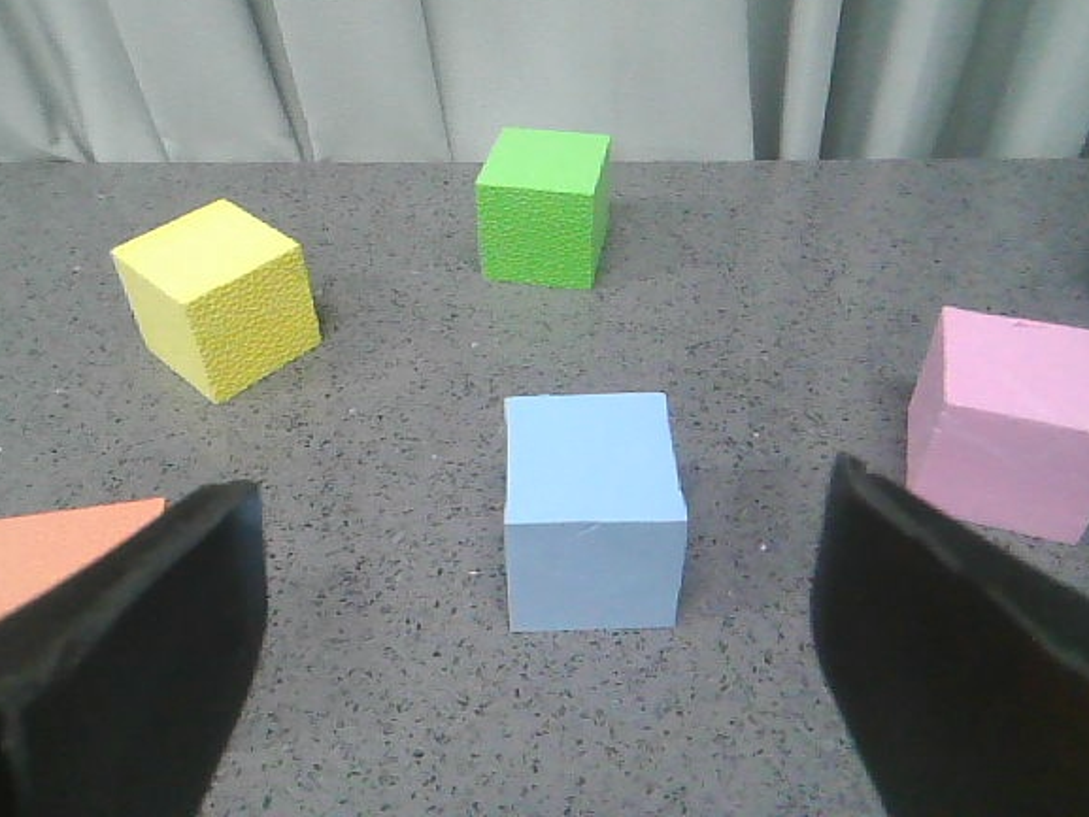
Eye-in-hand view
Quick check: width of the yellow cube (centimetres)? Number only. 8.9
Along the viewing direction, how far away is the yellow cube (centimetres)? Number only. 40.1
